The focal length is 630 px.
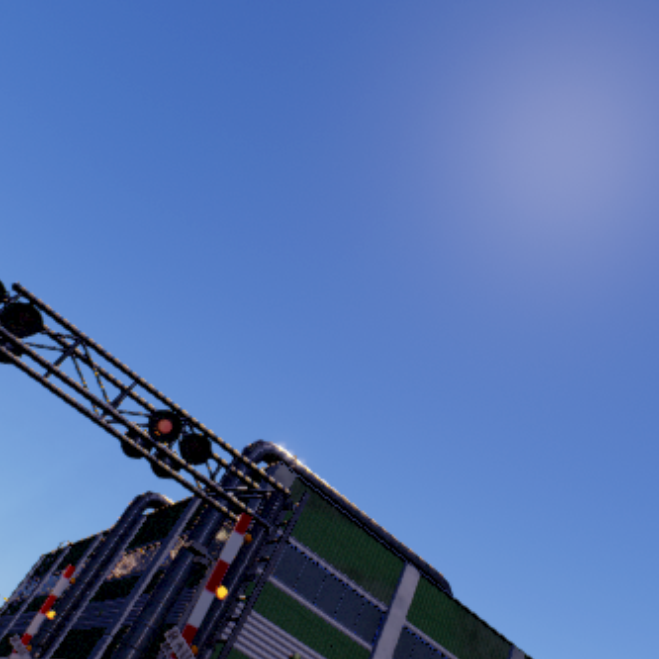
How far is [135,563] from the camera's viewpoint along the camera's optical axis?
34778 mm

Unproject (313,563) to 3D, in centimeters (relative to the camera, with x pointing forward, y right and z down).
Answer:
(2678, -56, 1018)

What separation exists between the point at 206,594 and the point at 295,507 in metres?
3.33

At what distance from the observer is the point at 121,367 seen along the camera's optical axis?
45.5ft

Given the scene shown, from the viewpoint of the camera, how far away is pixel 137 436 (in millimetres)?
14759

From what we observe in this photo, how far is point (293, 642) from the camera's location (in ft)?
81.7

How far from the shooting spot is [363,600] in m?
27.4

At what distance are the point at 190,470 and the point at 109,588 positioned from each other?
985 inches

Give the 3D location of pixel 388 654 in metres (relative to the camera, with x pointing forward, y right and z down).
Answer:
(26.79, 2.68, 14.36)

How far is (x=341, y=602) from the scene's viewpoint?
88.0 ft

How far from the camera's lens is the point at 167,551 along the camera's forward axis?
31.3m

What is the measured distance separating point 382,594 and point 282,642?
213 inches

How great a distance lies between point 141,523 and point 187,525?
8.41 metres

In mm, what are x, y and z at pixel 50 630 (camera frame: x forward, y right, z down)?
(33217, -13934, 15550)

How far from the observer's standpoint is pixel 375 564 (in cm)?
2831

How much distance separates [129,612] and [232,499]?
751 inches

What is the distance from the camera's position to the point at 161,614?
23.4 metres
